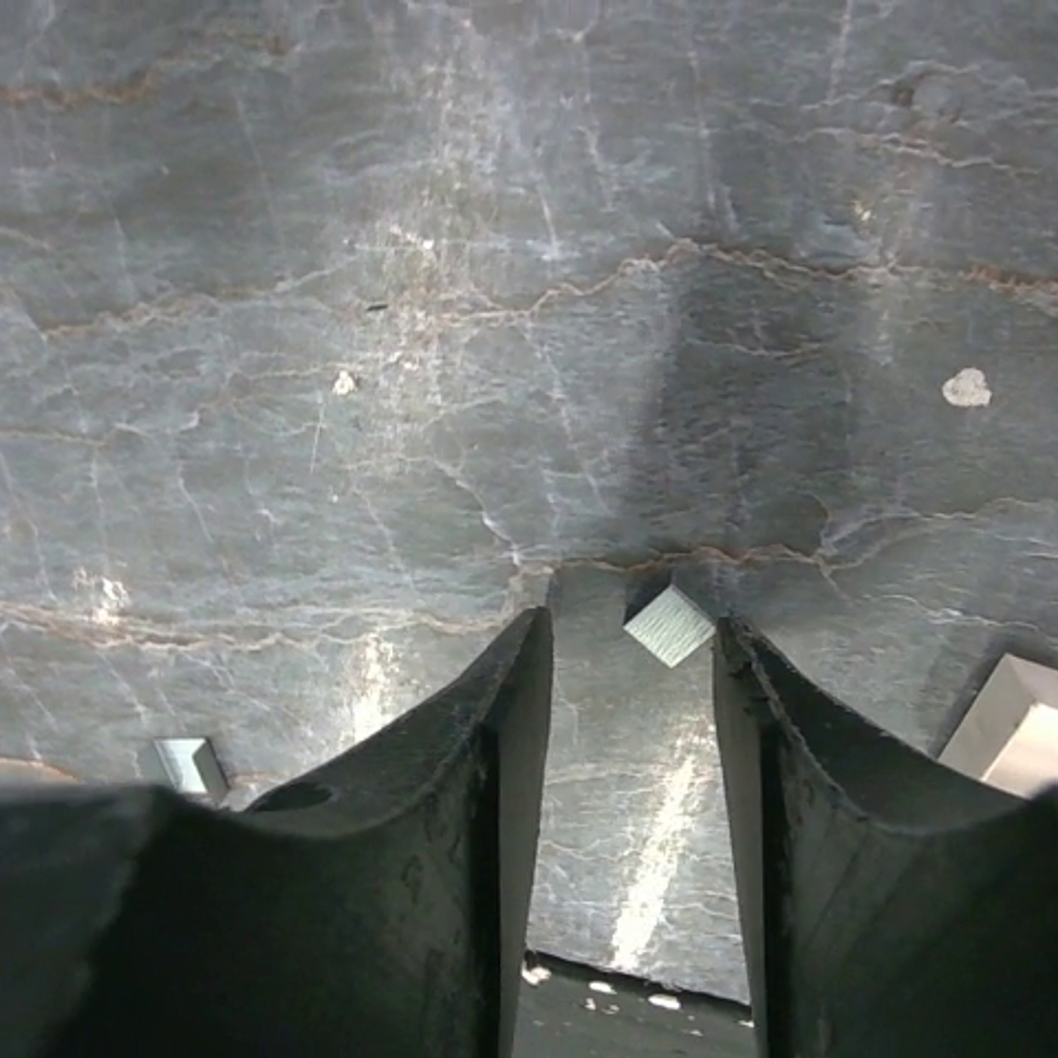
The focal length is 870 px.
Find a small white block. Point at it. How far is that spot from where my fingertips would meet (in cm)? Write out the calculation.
Where the fingertips would meet: at (629, 634), depth ≈ 14.9 cm
Small white block: at (673, 627), depth ≈ 15.3 cm
Ahead = object depth - fingertip depth = 15.3 - 14.9 = 0.4 cm
Right of the fingertips ≈ 0.8 cm
Down from the fingertips ≈ -0.1 cm
Total distance = √(ahead² + right² + down²) = √(0.4² + 0.8² + (-0.1)²) = 0.9 cm
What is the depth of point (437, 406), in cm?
14.1
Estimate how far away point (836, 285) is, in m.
0.127
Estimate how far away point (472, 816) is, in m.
0.078
